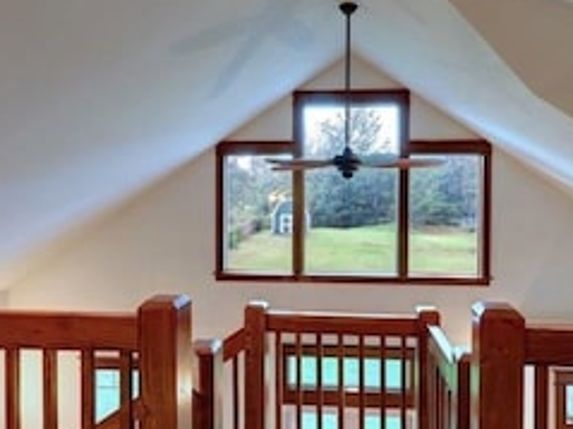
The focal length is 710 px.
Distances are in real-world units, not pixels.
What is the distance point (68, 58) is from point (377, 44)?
9.08 ft

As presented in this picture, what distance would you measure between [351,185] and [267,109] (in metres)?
1.07

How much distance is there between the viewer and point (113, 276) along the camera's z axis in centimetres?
694

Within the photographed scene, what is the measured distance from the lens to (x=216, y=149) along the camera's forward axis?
674 cm

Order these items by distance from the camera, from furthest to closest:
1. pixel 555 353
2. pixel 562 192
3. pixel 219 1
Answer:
pixel 562 192 → pixel 219 1 → pixel 555 353

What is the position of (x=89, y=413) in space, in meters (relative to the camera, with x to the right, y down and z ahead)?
(-0.57, 0.58, 2.10)

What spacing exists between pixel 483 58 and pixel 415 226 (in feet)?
10.2

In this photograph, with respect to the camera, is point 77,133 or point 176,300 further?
point 77,133

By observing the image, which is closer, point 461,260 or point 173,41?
point 173,41

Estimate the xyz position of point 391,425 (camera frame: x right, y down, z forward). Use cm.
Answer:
(101, 199, 671)

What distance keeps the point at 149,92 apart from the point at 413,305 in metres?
3.49

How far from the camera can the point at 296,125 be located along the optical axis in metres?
6.58

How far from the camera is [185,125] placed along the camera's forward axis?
17.4 ft

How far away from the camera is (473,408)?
77.2 inches

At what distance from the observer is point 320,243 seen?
267 inches

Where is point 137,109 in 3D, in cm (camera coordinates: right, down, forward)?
(-88, -63, 429)

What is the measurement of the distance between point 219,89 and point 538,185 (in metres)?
3.18

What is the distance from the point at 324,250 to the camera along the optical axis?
6.76m

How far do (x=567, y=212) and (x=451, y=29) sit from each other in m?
3.38

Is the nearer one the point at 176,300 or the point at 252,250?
the point at 176,300

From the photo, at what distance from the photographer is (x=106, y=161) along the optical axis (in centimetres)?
493

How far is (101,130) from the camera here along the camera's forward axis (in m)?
4.26

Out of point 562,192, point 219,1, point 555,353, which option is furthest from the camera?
point 562,192
